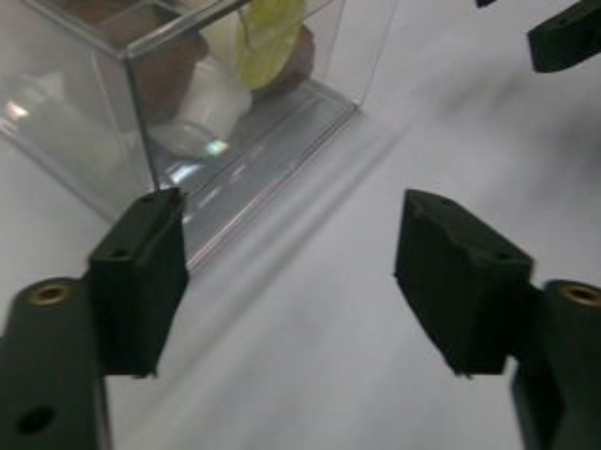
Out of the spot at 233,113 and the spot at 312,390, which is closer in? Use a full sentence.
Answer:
Comparing how far the spot at 233,113 and the spot at 312,390 are from the camera, the nearer is the spot at 312,390.
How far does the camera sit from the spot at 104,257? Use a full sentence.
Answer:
The spot at 104,257 sits 6.9 centimetres from the camera.
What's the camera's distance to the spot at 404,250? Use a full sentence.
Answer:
The z-distance from the camera to the spot at 404,250 is 9.9 centimetres.
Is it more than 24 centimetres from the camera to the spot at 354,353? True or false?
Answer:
False.
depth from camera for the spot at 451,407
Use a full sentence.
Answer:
The spot at 451,407 sits 16.4 centimetres from the camera.
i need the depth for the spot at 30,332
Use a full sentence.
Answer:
Judging by eye, the spot at 30,332 is 5.9 centimetres from the camera.
